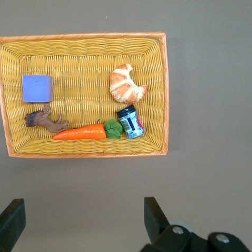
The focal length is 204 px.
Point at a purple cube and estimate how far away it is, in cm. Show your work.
Position in the image: (37, 87)
Opposite edges: (22, 88), (52, 88)
Apparent size = 52 - 22 = 30 px
Actual size: about 6.8 cm
Distance from the camera = focal length * actual size / apparent size = 204 * 6.8 / 30 = 46.2 cm
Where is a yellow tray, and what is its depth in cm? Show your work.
Position in the image: (3, 94)
Opposite edges: (79, 34), (83, 157)
Apparent size = sqrt((83 - 79)^2 + (157 - 34)^2) = 123 px
Actual size: about 28.4 cm
Distance from the camera = focal length * actual size / apparent size = 204 * 28.4 / 123 = 47.1 cm
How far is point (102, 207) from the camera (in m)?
0.584
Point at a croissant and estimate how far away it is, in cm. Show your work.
Position in the image: (126, 84)
Opposite edges: (113, 70), (137, 101)
Apparent size = sqrt((137 - 113)^2 + (101 - 70)^2) = 39 px
Actual size: about 9.6 cm
Distance from the camera = focal length * actual size / apparent size = 204 * 9.6 / 39 = 50.2 cm
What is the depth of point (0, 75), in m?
0.465
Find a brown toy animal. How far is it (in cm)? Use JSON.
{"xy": [45, 119], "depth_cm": 51.6}
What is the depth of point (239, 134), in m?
0.543
